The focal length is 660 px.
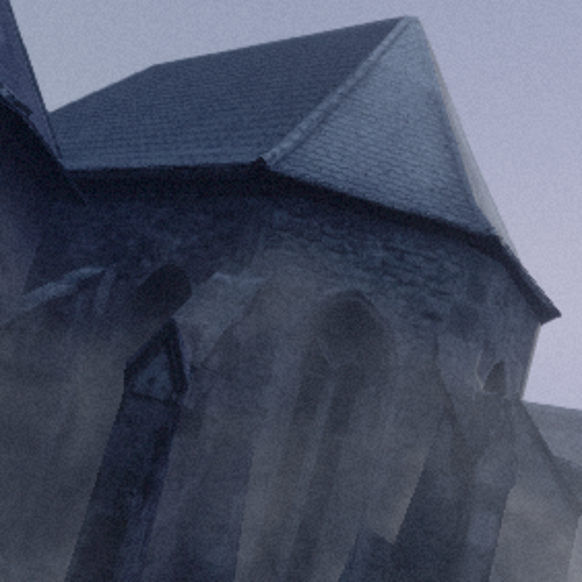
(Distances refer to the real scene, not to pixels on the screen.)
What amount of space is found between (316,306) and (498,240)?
92.0 inches

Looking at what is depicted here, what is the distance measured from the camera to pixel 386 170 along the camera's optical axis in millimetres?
8422

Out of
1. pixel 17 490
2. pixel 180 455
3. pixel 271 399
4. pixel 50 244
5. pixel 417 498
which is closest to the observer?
pixel 180 455

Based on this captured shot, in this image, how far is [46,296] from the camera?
8432mm

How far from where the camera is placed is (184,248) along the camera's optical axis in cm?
851

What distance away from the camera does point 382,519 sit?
697cm

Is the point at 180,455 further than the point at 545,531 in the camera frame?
No

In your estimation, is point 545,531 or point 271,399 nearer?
point 271,399

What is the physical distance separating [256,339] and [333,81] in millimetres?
4568

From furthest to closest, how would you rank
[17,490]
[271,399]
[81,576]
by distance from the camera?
[17,490]
[271,399]
[81,576]

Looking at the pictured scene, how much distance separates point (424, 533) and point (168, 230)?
4.93 metres

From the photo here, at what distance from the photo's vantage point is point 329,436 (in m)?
7.66

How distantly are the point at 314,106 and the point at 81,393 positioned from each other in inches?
193

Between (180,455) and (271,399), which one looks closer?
(180,455)

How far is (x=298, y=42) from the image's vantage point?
42.6 ft

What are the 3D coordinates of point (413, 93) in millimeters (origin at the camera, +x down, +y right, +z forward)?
(-2891, 1858, 9969)

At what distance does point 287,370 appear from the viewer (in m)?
7.50

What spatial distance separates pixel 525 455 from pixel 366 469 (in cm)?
326

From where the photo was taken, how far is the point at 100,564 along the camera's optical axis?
5674 mm

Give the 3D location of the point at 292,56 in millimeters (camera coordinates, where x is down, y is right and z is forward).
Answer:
(-4111, 72, 12146)

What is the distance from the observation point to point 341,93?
9.45 meters

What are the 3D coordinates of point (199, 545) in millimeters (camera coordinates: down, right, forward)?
(2700, -951, 6847)

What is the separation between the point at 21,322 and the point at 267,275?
3043 mm
